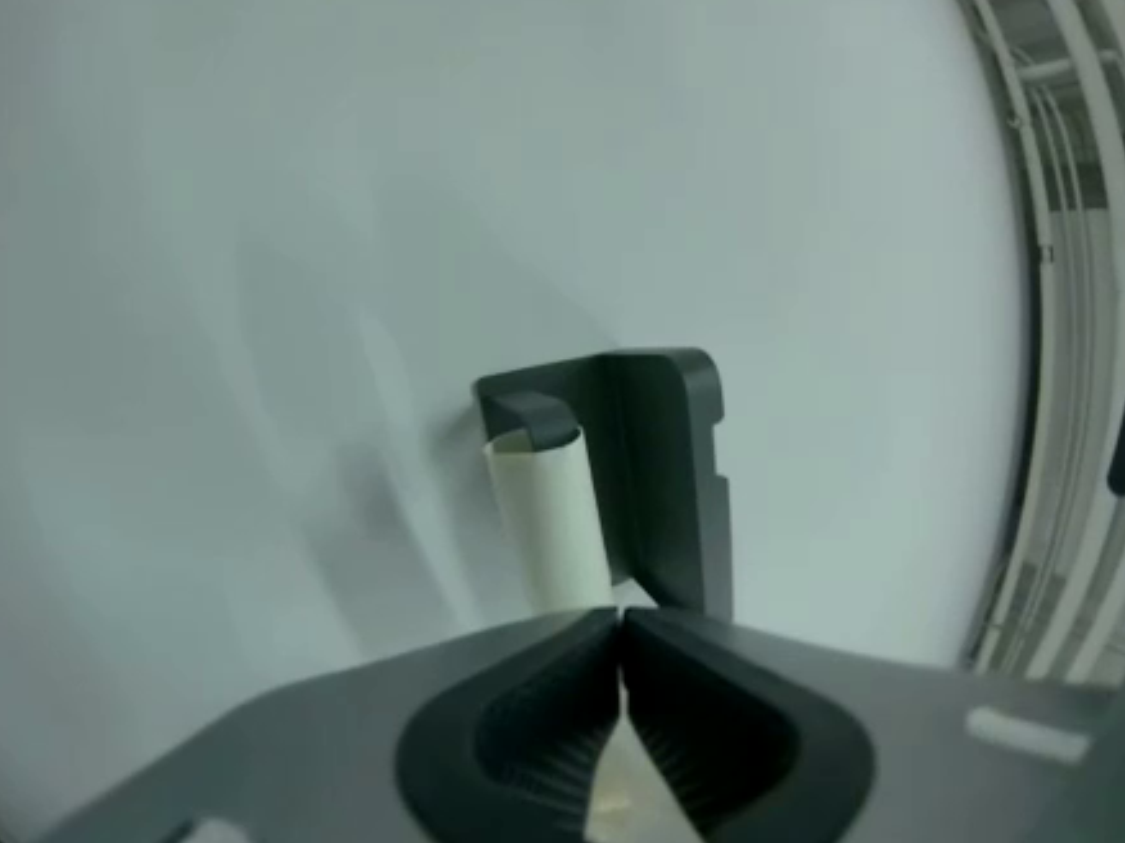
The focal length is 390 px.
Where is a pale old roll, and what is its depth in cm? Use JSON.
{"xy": [550, 517], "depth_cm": 15.0}
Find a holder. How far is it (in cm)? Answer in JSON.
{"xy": [661, 458], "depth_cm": 19.8}
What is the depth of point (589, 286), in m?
0.223
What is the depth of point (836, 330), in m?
0.288
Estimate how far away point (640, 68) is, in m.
0.208
